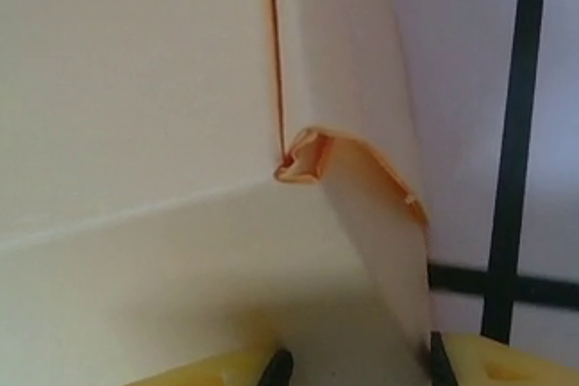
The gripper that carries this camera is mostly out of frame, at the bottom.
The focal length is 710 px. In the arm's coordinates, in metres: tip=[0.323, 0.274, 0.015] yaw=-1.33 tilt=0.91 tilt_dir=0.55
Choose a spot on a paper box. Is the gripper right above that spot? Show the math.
Paper box: pixel (186, 154)
Where the gripper would land: (351, 377)
Error right in the picture ≈ -0.007 m
Error up in the picture ≈ 0.022 m
Picture right, in the arm's axes = (cos(yaw), sin(yaw)) = (cos(-1.33), sin(-1.33)) = (0.238, -0.971)
Picture up, in the arm's axes = (-sin(yaw), cos(yaw)) = (0.971, 0.238)
Move = error right × picture right + error up × picture up = -0.007 × (0.238, -0.971) + 0.022 × (0.971, 0.238) = (0.020, 0.012) m
Goal = tip + move = (0.323, 0.274) + (0.020, 0.012) = (0.343, 0.286) m
Length of the move = √(0.020² + 0.012²) = 0.023 m
Lined up (within 0.02 m)? 0.023 ≥ 0.02, so no
